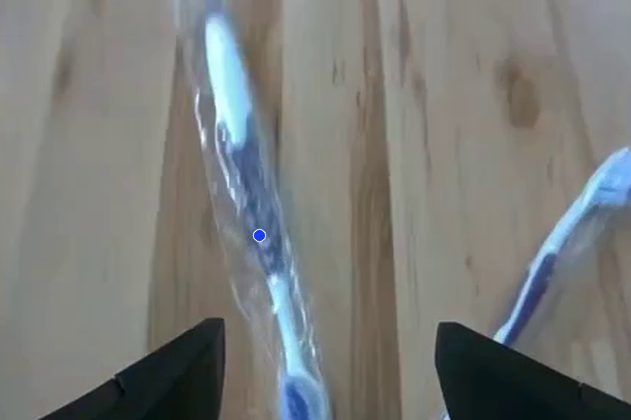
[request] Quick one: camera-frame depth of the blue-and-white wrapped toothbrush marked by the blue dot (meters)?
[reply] About 0.175 m.
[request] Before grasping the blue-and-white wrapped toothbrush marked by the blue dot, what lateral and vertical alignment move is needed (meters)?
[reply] Left by 0.022 m, up by 0.007 m.
